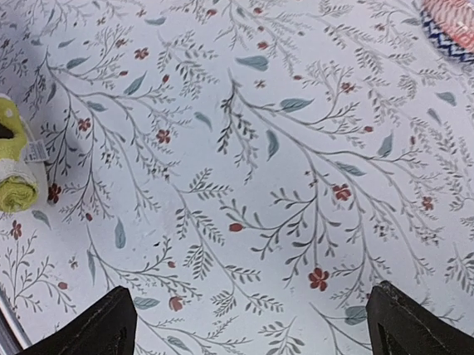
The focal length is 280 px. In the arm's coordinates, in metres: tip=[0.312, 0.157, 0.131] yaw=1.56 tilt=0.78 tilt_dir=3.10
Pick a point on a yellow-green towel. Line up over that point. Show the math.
Yellow-green towel: at (9, 182)
Spot straight below the gripper: (247, 277)
Offset right in the image: about -0.178 m
Offset up in the image: about 0.058 m
Image right, in the arm's axes = (cos(yaw), sin(yaw)) = (cos(1.56), sin(1.56)) = (0.011, 1.000)
Image up, in the arm's axes = (-sin(yaw), cos(yaw)) = (-1.000, 0.011)
Move = offset right * image right + offset up * image up = -0.178 * (0.011, 1.000) + 0.058 * (-1.000, 0.011) = (-0.060, -0.177) m
Goal = tip + move = (0.312, 0.157) + (-0.060, -0.177) = (0.252, -0.020) m
Distance to move = sqrt((-0.060)^2 + (-0.177)^2) = 0.187 m
Lined up before moving (within 0.02 m)? 0.187 >= 0.02, so no
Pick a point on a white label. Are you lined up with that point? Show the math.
White label: at (36, 153)
Spot straight below the gripper: (247, 277)
Offset right in the image: about -0.175 m
Offset up in the image: about 0.090 m
Image right, in the arm's axes = (cos(yaw), sin(yaw)) = (cos(1.56), sin(1.56)) = (0.011, 1.000)
Image up, in the arm's axes = (-sin(yaw), cos(yaw)) = (-1.000, 0.011)
Move = offset right * image right + offset up * image up = -0.175 * (0.011, 1.000) + 0.090 * (-1.000, 0.011) = (-0.092, -0.174) m
Goal = tip + move = (0.312, 0.157) + (-0.092, -0.174) = (0.220, -0.017) m
Distance to move = sqrt((-0.092)^2 + (-0.174)^2) = 0.197 m
Lined up (within 0.02 m)? 0.197 >= 0.02, so no
